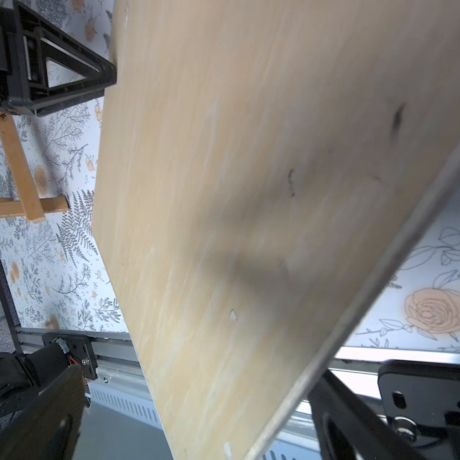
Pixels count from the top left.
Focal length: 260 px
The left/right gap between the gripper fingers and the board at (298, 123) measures 33 millimetres right.
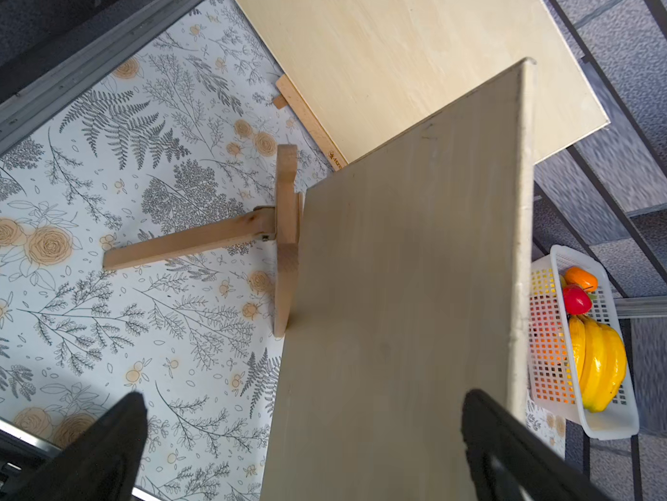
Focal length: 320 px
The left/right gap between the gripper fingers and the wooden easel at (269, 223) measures 25 millimetres left.
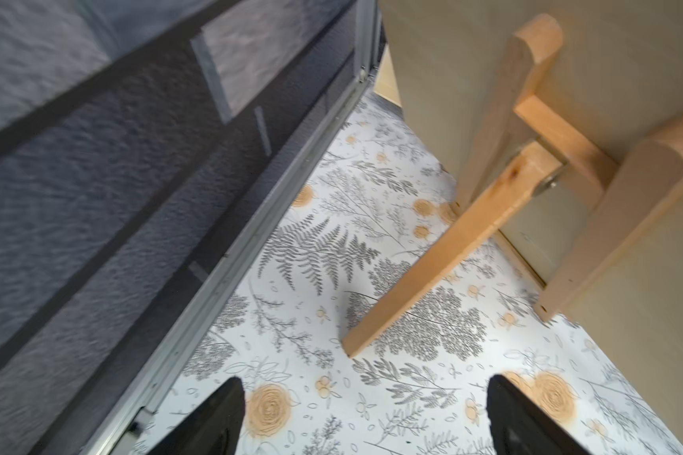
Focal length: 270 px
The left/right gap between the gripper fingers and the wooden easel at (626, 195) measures 112 millimetres right.
